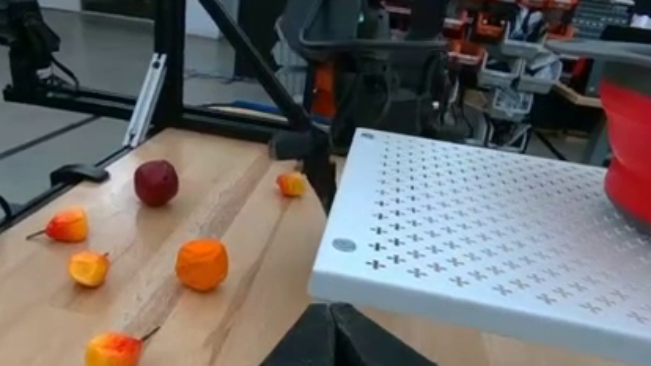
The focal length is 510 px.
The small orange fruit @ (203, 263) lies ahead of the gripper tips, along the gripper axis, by 265 mm.
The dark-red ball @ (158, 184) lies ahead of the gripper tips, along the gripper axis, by 415 mm.
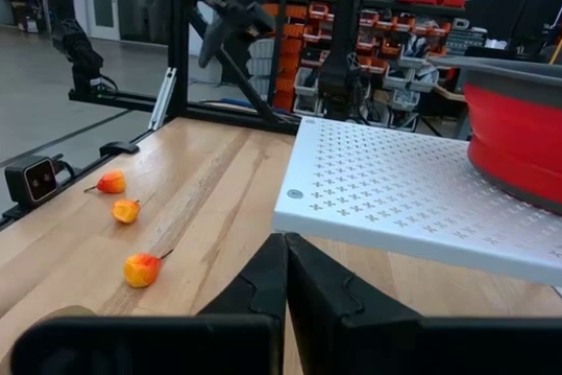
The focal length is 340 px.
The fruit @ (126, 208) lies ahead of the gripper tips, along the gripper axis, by 259 mm.
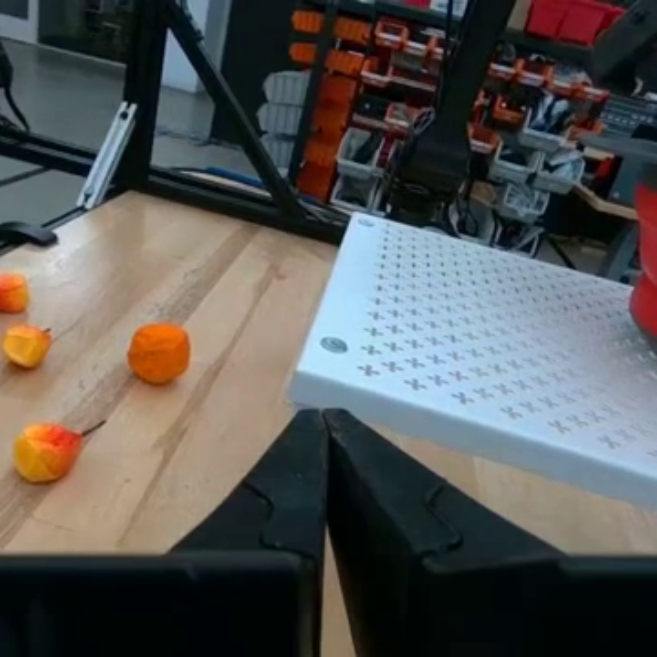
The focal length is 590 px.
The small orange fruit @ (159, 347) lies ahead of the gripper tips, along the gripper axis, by 267 mm.
